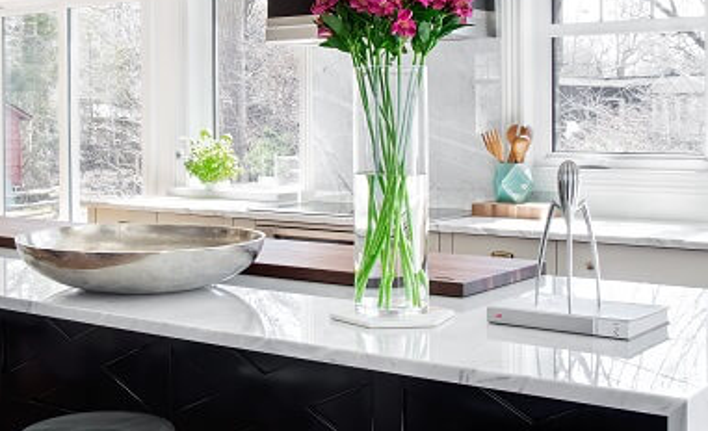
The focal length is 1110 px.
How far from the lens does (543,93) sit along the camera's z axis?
4701 mm

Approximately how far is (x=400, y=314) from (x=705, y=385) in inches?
22.2

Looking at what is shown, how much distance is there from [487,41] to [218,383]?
2646 millimetres

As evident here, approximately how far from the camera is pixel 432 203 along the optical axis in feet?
15.9

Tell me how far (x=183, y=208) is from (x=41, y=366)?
2141 millimetres

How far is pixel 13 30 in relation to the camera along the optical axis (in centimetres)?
642

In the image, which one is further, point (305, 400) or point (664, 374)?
point (305, 400)

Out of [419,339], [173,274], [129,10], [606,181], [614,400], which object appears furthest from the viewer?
[129,10]

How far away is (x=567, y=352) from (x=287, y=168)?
3683 millimetres

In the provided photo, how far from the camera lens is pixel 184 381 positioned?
2.55 meters

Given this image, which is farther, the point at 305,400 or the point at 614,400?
the point at 305,400

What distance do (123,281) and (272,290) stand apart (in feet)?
1.17

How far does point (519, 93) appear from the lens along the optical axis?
4.71 meters

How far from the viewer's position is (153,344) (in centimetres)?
260

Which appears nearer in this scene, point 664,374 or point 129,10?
point 664,374

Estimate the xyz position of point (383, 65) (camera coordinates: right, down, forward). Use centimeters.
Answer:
(5, -26, 194)

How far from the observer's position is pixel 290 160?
17.7ft

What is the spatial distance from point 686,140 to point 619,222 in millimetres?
423

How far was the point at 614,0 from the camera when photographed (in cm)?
454

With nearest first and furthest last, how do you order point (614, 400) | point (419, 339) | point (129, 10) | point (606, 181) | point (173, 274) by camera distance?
1. point (614, 400)
2. point (419, 339)
3. point (173, 274)
4. point (606, 181)
5. point (129, 10)

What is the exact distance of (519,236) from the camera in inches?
155

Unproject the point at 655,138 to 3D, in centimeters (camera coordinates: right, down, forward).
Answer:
(118, -31, 449)

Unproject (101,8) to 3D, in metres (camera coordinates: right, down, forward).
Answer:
(-1.40, -1.15, 5.98)
